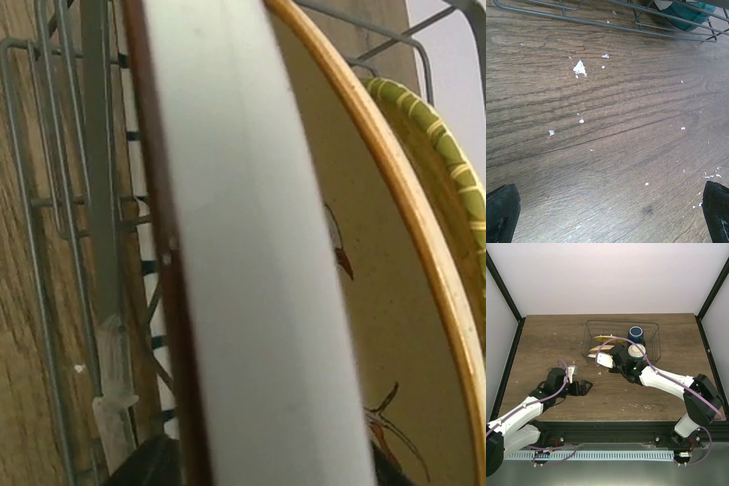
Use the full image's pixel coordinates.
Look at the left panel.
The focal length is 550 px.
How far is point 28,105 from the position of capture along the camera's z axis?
0.757 ft

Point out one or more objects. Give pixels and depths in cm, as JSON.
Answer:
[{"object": "cream plate", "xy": [391, 340], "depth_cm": 10.9}, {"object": "white plate", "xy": [259, 284], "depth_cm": 5.5}, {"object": "yellow plate", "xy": [462, 227], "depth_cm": 17.4}]

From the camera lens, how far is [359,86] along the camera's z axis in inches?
3.76

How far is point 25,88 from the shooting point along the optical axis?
23.1 centimetres

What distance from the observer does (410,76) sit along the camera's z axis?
488mm

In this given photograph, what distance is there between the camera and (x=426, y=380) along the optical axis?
9.7 cm

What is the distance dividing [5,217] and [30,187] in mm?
17

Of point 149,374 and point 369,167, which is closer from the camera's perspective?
point 369,167

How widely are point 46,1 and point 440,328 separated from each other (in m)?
0.226

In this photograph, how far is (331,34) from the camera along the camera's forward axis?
0.403 meters

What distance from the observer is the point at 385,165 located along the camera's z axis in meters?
0.090

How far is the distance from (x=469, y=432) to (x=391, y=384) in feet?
0.099

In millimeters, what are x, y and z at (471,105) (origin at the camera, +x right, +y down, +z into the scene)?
(196, -117, 470)

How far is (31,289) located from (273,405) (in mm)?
191

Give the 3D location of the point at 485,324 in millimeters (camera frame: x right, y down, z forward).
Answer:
(76, 26, 170)

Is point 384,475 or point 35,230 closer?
point 384,475

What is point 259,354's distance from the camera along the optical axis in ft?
0.175

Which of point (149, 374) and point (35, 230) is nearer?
point (35, 230)
